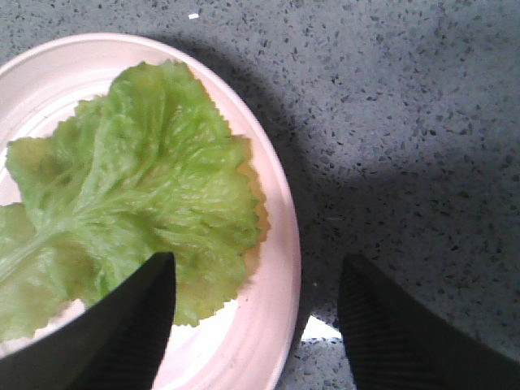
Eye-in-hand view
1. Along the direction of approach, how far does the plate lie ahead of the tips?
1.4 inches
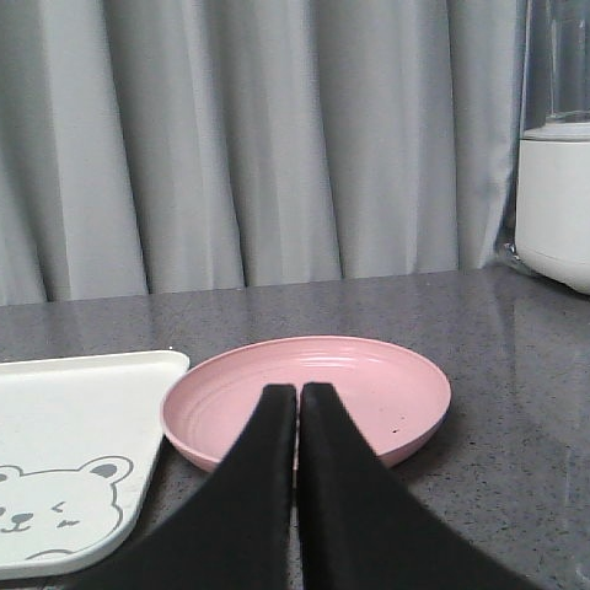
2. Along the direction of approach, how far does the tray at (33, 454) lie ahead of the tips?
9.5 inches
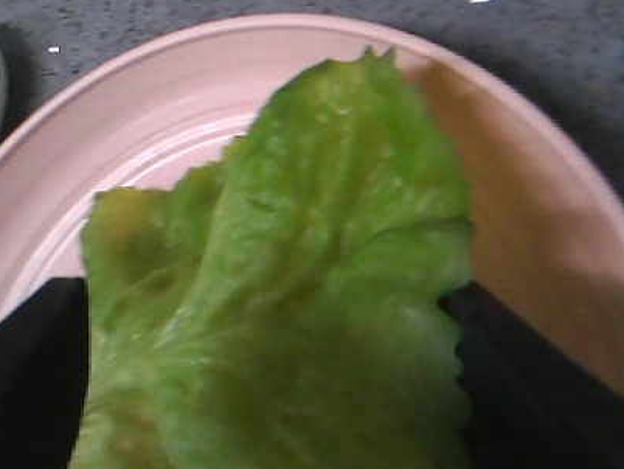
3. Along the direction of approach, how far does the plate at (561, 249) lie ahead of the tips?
1.1 inches
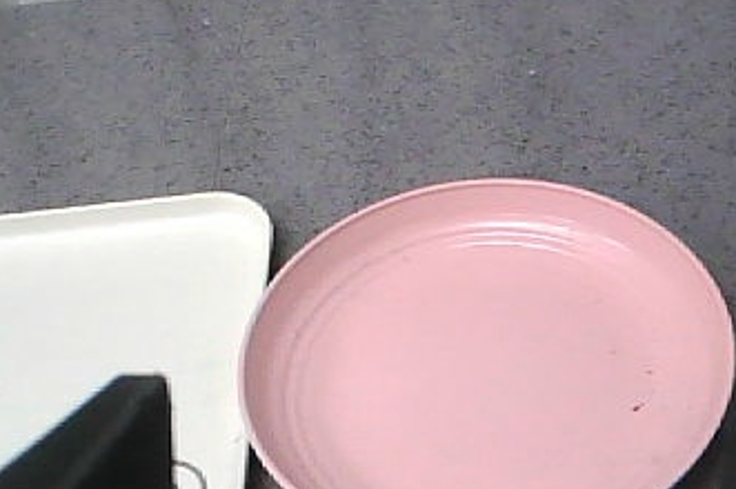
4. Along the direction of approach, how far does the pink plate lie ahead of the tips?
11.8 inches
